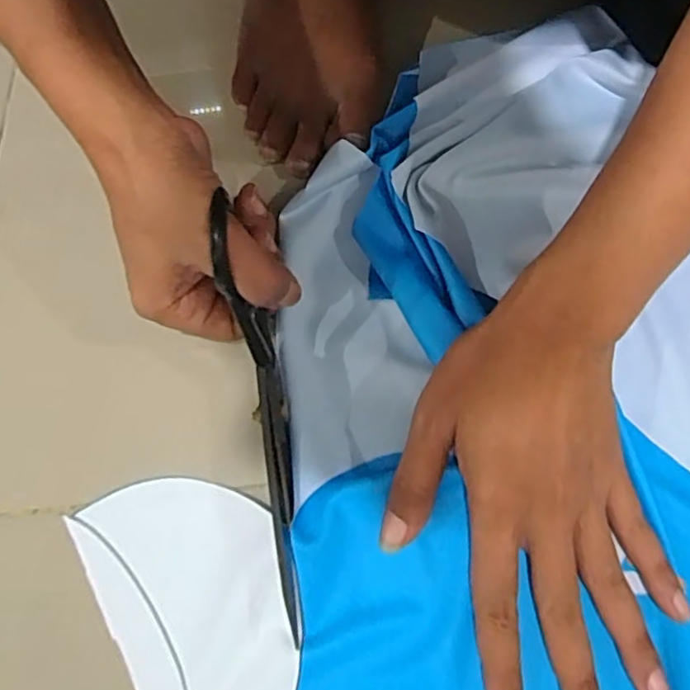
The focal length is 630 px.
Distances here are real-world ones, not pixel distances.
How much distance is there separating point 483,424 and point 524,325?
0.051 metres

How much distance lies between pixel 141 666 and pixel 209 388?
13.2 cm

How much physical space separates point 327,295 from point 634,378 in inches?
7.17

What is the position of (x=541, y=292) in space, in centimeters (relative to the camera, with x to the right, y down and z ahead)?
(9.5, -2.6, 29.7)

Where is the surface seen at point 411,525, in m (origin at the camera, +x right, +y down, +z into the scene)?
(0.035, 0.085, 0.335)

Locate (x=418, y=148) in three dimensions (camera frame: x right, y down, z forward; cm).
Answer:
(4.8, -12.7, 38.8)

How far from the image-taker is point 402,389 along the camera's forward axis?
1.200ft

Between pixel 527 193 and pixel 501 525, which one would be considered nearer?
pixel 501 525

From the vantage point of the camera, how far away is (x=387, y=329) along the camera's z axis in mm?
375

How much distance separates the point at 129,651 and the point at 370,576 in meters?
0.120

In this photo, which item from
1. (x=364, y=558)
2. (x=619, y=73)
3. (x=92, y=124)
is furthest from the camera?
(x=619, y=73)

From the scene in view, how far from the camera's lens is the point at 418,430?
1.072 ft

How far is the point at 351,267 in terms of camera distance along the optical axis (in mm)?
397

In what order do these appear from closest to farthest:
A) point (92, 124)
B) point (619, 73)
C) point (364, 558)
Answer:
1. point (92, 124)
2. point (364, 558)
3. point (619, 73)

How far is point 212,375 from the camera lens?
0.385m

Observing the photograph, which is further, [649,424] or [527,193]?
[527,193]

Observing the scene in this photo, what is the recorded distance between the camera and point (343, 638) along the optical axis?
34.2 cm

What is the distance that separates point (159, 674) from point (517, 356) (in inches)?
8.92

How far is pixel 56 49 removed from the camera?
292 mm

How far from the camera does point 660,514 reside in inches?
12.99

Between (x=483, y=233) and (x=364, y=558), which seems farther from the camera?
(x=483, y=233)

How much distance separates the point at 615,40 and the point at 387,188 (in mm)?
203

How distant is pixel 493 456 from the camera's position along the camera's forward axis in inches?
12.23
